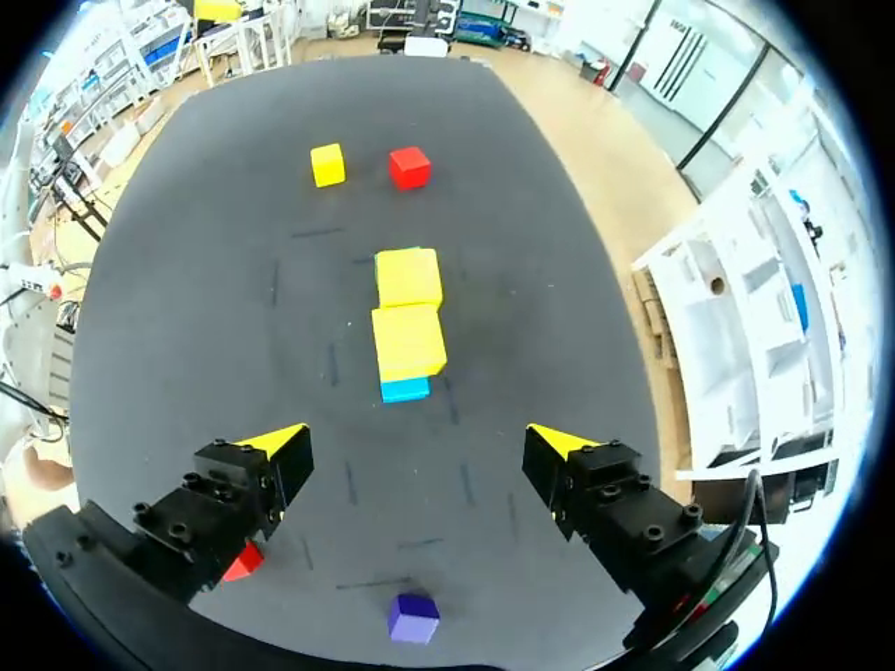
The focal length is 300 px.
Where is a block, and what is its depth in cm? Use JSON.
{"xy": [409, 278], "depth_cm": 14.5}
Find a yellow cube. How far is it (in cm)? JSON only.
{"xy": [409, 338], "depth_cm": 13.5}
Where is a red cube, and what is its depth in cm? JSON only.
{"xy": [409, 164], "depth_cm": 25.5}
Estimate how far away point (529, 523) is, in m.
0.190
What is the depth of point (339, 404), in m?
0.205
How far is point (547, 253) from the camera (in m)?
0.277
